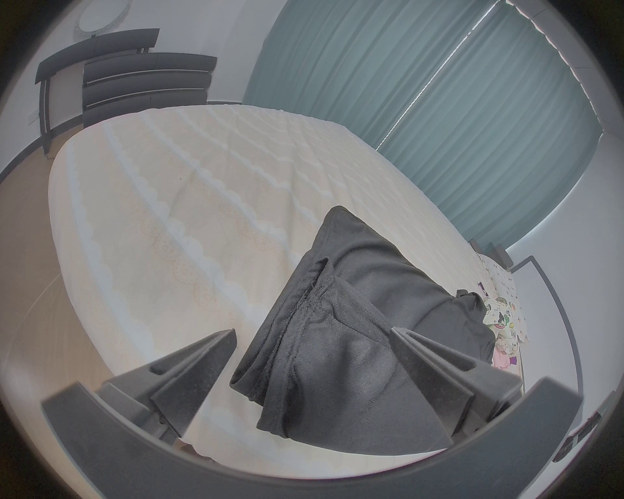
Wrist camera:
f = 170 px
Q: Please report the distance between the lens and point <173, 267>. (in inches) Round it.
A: About 5 in from the camera.
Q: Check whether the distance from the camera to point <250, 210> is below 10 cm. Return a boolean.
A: False
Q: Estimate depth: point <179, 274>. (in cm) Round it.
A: Roughly 11 cm from the viewpoint.
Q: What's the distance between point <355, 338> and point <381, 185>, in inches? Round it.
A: 20 in
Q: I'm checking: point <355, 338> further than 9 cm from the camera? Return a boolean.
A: True
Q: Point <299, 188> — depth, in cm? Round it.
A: I'd estimate 26 cm.
